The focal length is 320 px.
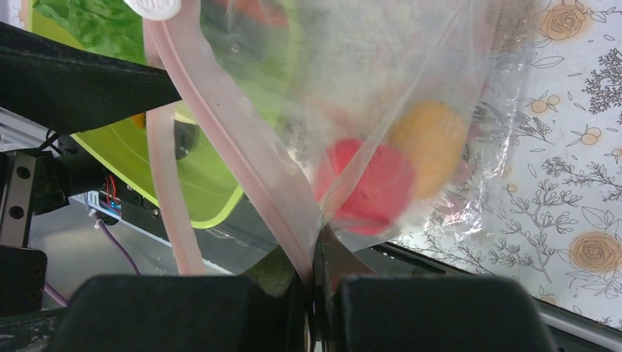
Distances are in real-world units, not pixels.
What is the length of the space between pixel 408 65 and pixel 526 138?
127mm

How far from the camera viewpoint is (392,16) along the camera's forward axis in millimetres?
303

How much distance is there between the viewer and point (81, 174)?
0.469 meters

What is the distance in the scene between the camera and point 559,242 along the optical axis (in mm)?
293

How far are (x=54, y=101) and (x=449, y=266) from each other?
0.354 meters

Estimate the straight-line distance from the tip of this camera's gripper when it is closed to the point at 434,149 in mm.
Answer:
211

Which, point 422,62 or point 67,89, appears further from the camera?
point 422,62

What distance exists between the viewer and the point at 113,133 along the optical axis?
432 millimetres

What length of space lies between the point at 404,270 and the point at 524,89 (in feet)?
0.709

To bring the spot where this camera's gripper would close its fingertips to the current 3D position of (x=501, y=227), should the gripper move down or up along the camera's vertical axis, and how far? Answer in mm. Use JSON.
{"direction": "down", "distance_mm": 29}

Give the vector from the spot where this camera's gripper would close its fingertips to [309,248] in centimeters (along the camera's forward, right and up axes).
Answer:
(-5.0, 0.0, -0.3)

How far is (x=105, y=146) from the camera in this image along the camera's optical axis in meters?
0.410

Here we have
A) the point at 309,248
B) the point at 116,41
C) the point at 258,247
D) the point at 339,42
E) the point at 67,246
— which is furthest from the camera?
the point at 67,246

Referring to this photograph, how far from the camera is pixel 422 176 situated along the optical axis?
32.6cm

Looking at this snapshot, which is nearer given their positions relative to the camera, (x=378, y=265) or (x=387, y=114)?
(x=387, y=114)

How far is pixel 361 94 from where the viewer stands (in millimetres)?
333

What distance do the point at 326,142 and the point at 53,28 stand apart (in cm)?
38.2

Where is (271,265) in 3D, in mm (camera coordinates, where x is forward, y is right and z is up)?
(86, -11, -23)

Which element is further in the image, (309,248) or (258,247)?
(258,247)

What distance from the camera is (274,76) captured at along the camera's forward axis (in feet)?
1.185

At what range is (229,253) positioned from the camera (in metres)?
0.453

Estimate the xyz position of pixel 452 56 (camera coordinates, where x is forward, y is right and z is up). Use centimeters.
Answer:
(29.2, 12.8, 11.5)

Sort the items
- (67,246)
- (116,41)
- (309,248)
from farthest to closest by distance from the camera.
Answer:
(67,246) → (116,41) → (309,248)

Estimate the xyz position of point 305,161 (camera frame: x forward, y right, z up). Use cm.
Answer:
(37.5, -1.0, 2.1)

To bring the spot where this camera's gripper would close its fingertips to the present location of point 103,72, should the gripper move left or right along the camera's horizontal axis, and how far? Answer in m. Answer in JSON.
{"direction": "left", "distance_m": 0.085}

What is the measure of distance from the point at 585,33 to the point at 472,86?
8.8 centimetres

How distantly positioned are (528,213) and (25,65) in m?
0.368
